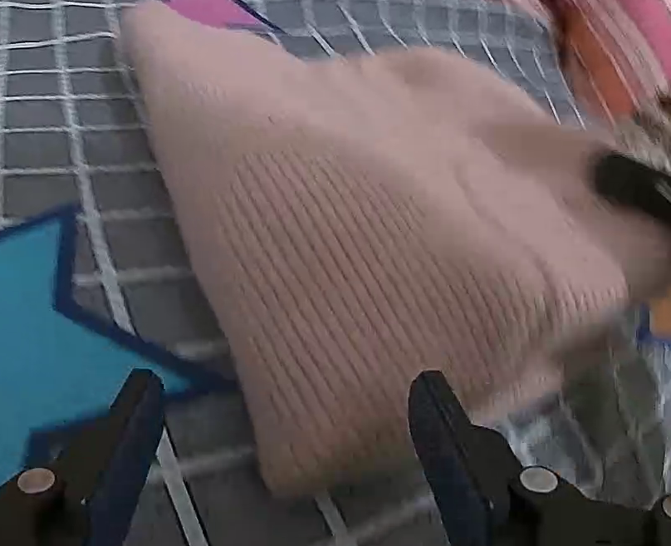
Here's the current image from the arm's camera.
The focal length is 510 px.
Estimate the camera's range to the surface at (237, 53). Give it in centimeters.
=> Approximately 24.3cm.
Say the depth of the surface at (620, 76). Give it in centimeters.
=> Depth: 52.1cm.
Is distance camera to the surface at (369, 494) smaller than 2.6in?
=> No
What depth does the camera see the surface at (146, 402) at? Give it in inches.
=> It's about 3.9in away.
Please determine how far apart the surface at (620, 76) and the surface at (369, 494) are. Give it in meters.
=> 0.586m or so.
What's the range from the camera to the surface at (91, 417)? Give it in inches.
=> That's 5.3in.
